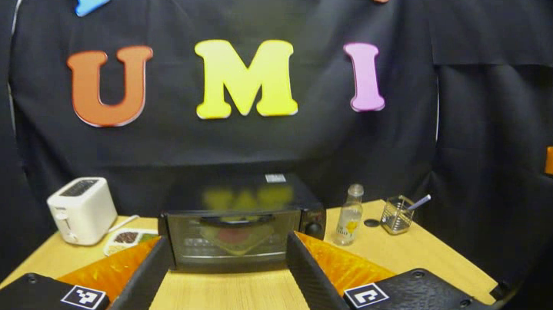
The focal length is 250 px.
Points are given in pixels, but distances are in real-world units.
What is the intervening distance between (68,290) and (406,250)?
695 millimetres

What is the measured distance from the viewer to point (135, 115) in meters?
0.67

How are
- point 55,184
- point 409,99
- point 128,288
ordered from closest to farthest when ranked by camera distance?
point 128,288, point 55,184, point 409,99

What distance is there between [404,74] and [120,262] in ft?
3.67

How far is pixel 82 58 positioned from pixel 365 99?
1.02 meters

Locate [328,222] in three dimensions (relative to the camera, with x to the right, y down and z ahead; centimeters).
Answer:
(16.6, 23.7, 72.1)

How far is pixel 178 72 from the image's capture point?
2.260ft

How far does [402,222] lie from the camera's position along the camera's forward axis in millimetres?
610

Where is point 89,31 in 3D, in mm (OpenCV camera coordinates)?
(-605, -468, 538)

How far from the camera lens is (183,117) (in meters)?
0.72

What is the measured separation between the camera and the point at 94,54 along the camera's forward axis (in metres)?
0.57

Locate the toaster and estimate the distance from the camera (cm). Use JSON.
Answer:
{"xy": [83, 209], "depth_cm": 43.8}

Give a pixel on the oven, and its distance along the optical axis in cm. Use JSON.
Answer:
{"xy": [238, 230], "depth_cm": 45.3}

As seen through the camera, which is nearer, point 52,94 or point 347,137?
point 52,94

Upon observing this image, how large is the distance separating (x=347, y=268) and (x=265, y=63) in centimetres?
77.2

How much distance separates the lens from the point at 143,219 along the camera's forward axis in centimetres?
65.8

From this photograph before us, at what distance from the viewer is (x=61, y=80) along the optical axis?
1.744ft

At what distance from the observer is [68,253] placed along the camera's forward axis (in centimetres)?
40.5

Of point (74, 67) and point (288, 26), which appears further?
point (288, 26)
